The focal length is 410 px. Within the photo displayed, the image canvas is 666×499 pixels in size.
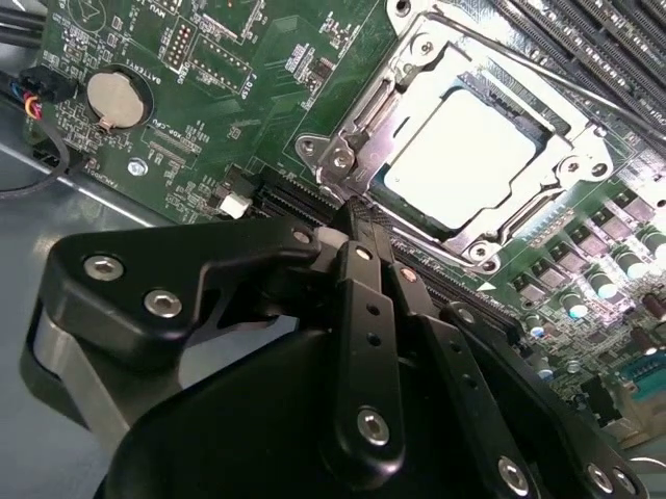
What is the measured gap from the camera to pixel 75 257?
0.070 metres

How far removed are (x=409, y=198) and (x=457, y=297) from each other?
59mm

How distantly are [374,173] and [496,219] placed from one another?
0.172 ft

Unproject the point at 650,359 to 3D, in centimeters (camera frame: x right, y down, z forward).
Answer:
(15.9, 5.5, 20.2)

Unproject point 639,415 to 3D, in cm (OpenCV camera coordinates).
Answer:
(15.4, 8.4, 20.4)

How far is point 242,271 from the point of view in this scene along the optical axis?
94 millimetres

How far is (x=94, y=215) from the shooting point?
0.528ft

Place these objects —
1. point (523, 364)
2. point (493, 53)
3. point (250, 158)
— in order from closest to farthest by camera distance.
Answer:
point (523, 364) < point (493, 53) < point (250, 158)

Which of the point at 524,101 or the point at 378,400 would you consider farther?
the point at 524,101

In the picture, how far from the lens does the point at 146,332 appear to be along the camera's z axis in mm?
65

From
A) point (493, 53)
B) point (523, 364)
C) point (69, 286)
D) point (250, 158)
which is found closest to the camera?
point (69, 286)

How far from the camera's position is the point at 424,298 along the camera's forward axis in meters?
0.117

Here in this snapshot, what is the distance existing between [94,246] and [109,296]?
1.3cm

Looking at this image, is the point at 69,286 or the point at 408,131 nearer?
the point at 69,286

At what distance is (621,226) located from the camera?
158 millimetres

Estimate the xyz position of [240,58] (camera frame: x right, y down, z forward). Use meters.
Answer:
(-0.031, -0.064, 0.140)

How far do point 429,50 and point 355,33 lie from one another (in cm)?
2.4

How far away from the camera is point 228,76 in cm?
14.3

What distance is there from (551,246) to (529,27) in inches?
3.48

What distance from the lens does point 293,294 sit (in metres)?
0.109

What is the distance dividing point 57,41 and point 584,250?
0.210 m

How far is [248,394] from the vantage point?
0.218 ft
